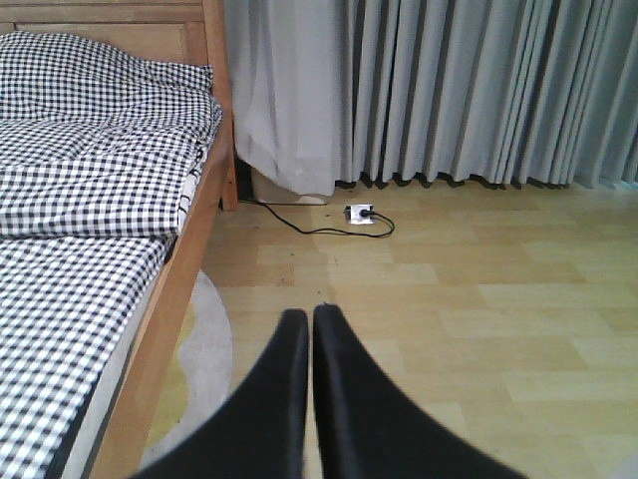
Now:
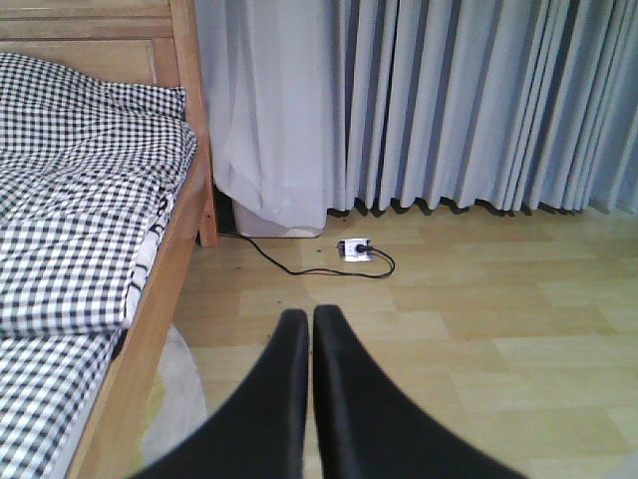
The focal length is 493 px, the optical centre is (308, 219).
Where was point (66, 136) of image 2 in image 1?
[114, 103]
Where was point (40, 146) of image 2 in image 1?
[93, 111]
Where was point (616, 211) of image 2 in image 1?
[599, 186]
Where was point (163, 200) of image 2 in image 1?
[200, 150]
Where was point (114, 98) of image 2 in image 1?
[152, 73]
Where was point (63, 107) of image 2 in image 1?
[111, 79]
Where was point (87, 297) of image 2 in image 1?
[149, 209]
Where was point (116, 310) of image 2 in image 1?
[171, 219]
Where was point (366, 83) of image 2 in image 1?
[371, 66]
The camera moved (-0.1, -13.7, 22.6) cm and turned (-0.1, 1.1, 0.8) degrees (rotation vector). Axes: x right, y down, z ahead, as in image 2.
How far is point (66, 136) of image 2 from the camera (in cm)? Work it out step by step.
Match in image 1: (114, 103)
Lens distortion: small
With the camera's turn undone = (114, 103) rotated by (0.1, -1.1, -0.8) degrees = (101, 104)
Parallax in x = 101 - 66 = 35 px
Pixels from centre = 101 - 308 = -207 px
Depth = (focal length * move right - pixels from centre * move ahead) / parallax = (493 * (-0.1) - (-207) * 22.6) / 35 = (-49.3 - (-4678.2)) / 35 = 4628.9 / 35 = 132.3 cm
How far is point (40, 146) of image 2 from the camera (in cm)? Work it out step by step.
Match in image 1: (93, 111)
Lens distortion: small
With the camera's turn undone = (93, 111) rotated by (0.1, -1.1, -0.8) degrees = (80, 112)
Parallax in x = 80 - 40 = 40 px
Pixels from centre = 80 - 308 = -228 px
Depth = (focal length * move right - pixels from centre * move ahead) / parallax = (493 * (-0.1) - (-228) * 22.6) / 40 = (-49.3 - (-5152.8)) / 40 = 5103.5 / 40 = 127.6 cm
